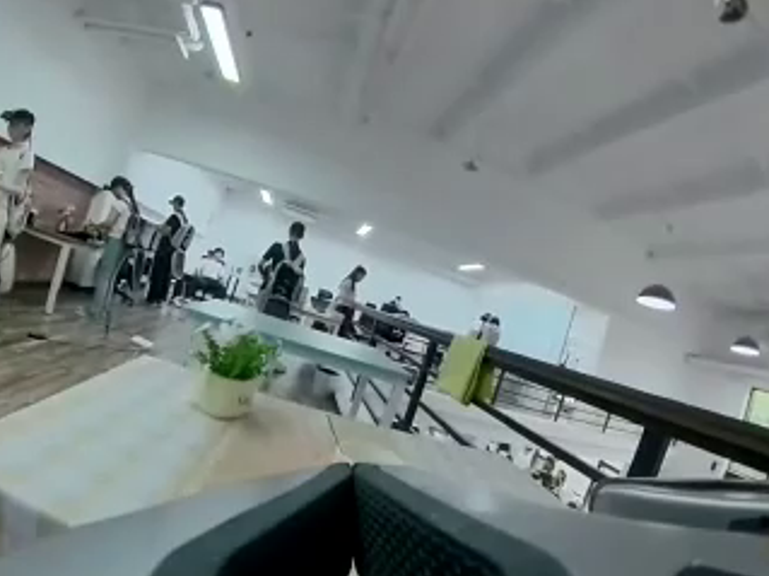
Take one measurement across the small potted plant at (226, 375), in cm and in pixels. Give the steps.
Actual span ≈ 11.7 cm
Edge pixels: (202, 374), (265, 377)
Span in pixels = √((265 - 202)² + (377 - 374)²) = 63 px
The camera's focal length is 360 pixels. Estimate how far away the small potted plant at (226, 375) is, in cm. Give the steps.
Depth = focal length × actual span / span in pixels = 360 × 11.7 / 63 = 66.9 cm
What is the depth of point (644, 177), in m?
3.331
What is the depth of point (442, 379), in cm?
158.4
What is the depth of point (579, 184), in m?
4.055
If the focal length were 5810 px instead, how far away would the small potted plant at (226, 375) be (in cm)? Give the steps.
Depth = focal length × actual span / span in pixels = 5810 × 11.7 / 63 = 1079.0 cm
